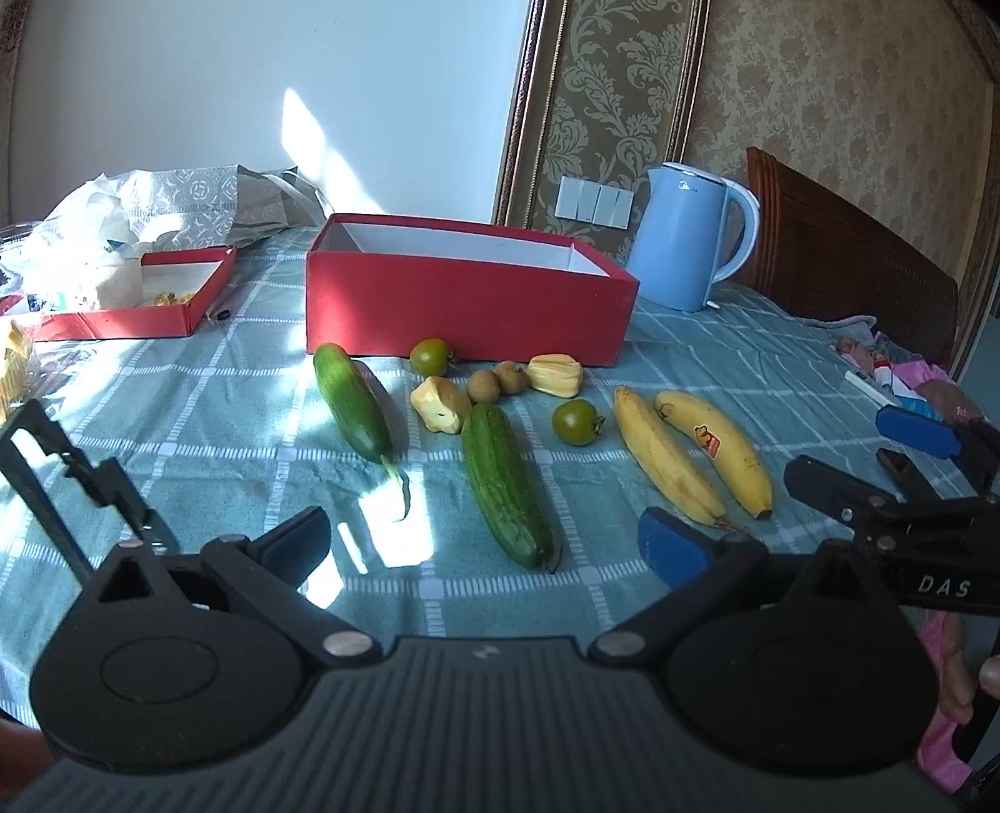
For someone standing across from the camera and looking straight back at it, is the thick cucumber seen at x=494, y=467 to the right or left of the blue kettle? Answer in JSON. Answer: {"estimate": "right"}
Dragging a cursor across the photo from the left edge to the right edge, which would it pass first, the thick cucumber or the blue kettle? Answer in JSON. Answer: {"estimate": "the thick cucumber"}
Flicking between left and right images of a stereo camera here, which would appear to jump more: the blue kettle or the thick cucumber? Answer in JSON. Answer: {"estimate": "the thick cucumber"}
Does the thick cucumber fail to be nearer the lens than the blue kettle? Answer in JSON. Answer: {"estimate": "no"}
